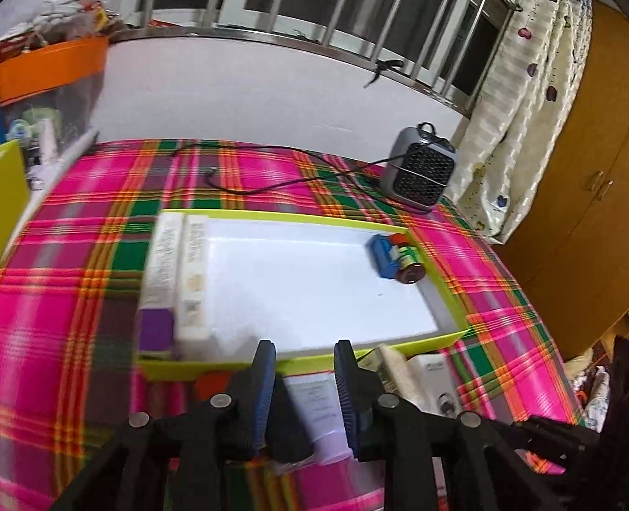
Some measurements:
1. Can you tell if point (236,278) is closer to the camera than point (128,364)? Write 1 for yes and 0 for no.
0
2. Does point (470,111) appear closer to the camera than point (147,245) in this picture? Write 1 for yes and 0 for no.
0
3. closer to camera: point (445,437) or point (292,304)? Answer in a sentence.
Weighing point (445,437) against point (292,304) for camera distance, the nearer is point (445,437).
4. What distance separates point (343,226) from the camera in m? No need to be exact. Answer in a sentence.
Along the camera's viewing axis, point (343,226) is 0.31 m out.
